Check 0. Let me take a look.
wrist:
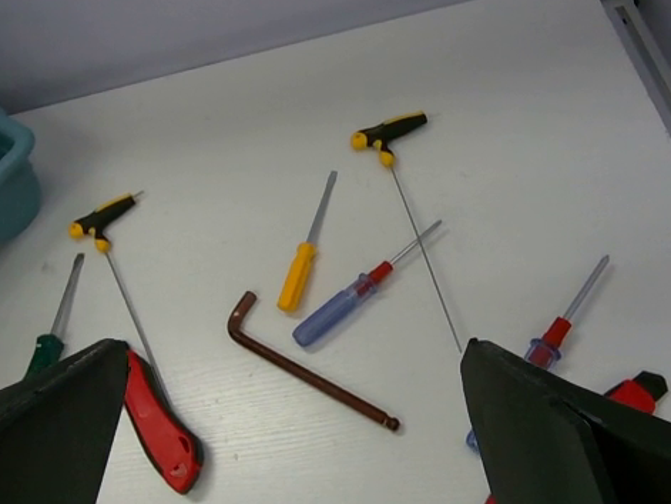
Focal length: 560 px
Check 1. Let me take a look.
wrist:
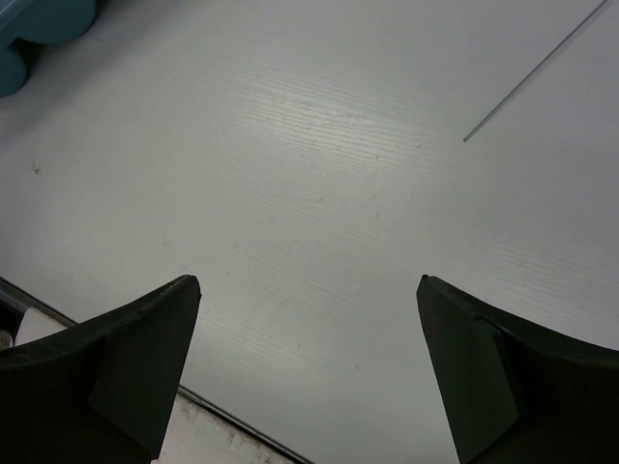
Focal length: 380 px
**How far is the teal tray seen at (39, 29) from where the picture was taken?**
Approximately 40.6 cm

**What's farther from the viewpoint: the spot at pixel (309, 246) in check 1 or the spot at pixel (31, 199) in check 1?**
The spot at pixel (31, 199) in check 1

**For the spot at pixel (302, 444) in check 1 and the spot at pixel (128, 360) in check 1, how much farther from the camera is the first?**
Approximately 23.6 cm

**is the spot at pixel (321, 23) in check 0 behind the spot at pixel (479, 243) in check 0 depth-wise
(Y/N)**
Y

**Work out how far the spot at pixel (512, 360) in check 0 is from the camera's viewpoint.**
Approximately 12.3 cm

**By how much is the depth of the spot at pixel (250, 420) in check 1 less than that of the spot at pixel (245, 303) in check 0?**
15.1 cm

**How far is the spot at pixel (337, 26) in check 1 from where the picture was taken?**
Approximately 35.6 cm

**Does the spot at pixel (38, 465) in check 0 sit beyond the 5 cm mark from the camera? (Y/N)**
Y

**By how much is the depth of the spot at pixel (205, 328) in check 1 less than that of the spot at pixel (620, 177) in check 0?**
12.9 cm

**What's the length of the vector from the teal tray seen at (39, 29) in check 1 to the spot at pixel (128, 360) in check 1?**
Approximately 46.9 cm

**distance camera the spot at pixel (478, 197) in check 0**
Approximately 51.3 cm

